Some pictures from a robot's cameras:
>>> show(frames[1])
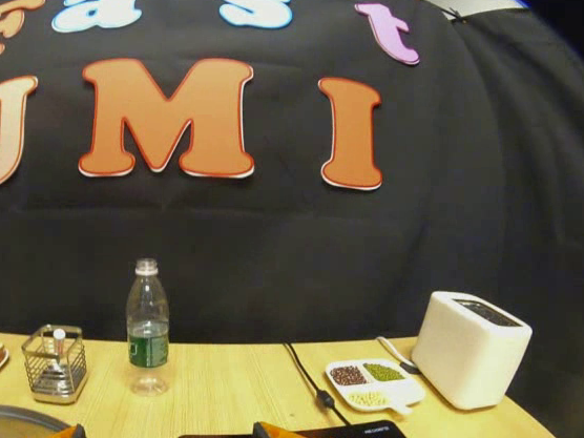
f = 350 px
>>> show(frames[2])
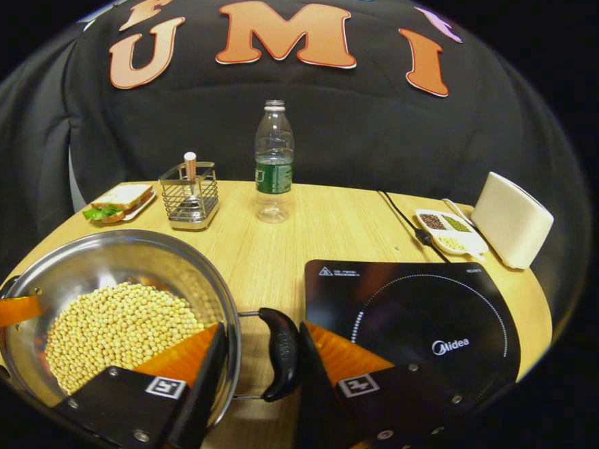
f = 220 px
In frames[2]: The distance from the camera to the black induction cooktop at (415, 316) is 176 mm.
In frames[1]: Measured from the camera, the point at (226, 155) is 699 mm away.
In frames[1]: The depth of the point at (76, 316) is 595 mm.
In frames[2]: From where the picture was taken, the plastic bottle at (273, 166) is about 326 mm away.
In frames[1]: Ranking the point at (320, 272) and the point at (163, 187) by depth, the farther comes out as the point at (320, 272).
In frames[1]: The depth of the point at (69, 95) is 583 mm.
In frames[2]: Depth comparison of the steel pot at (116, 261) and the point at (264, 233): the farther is the point at (264, 233).
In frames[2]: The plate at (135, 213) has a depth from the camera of 337 mm.
